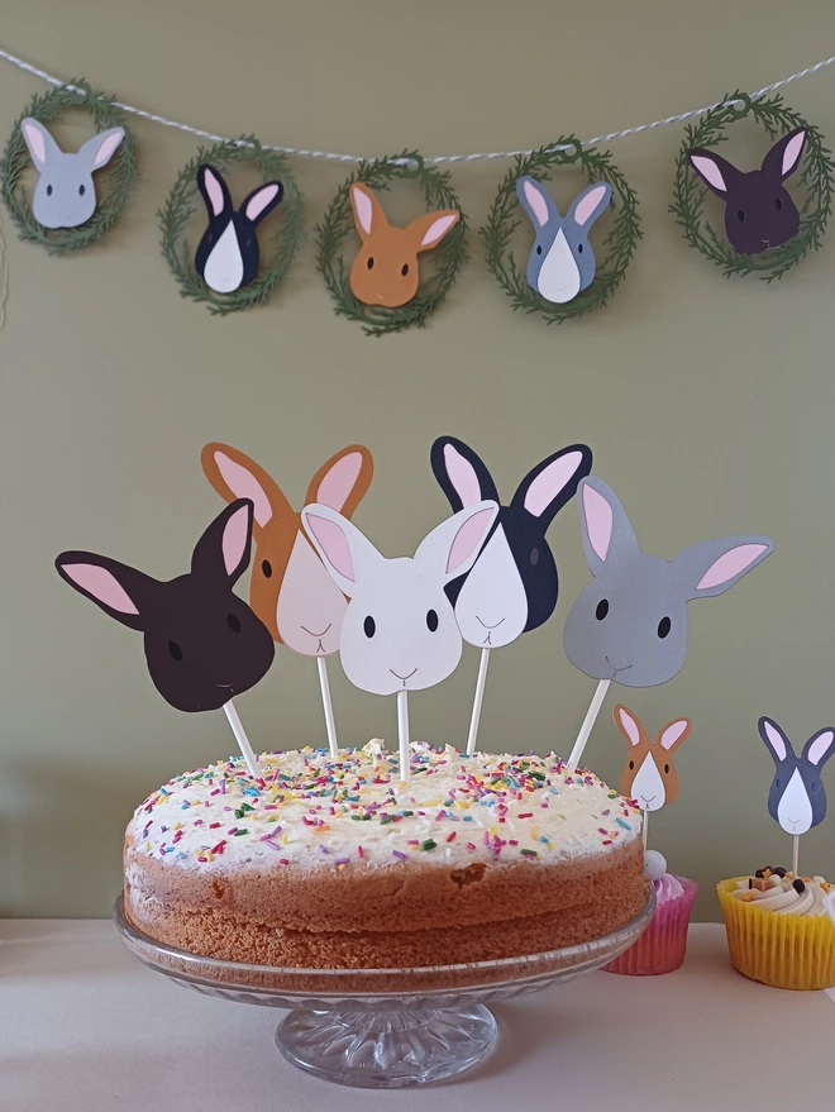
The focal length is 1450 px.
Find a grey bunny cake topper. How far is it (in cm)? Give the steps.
Pixel: (642, 593)
Edge pixels: (581, 669), (743, 535)
Size in the image = sqrt((743 - 581)^2 + (669 - 535)^2) = 210 px
Real size: about 10.1 cm
Depth = focal length * real size / size in the image = 1450 * 10.1 / 210 = 69.7 cm
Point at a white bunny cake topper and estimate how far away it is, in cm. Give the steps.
Pixel: (397, 602)
Edge pixels: (400, 557), (402, 777)
Size in the image = sqrt((402 - 400)^2 + (777 - 557)^2) = 220 px
Real size: about 10.3 cm
Depth = focal length * real size / size in the image = 1450 * 10.3 / 220 = 67.9 cm
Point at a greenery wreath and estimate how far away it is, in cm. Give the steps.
Pixel: (511, 223)
Edge pixels: (540, 315), (580, 142)
Size in the image = sqrt((580 - 540)^2 + (315 - 142)^2) = 178 px
Real size: about 11.0 cm
Depth = focal length * real size / size in the image = 1450 * 11.0 / 178 = 89.6 cm
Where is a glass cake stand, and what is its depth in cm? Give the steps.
Pixel: (380, 1002)
Edge pixels: (144, 964), (634, 941)
Size in the image = sqrt((634 - 144)^2 + (964 - 941)^2) = 491 px
Real size: about 21.8 cm
Depth = focal length * real size / size in the image = 1450 * 21.8 / 491 = 64.4 cm
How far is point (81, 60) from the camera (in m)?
0.91
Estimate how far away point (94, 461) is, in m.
0.90
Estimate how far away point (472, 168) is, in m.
0.91
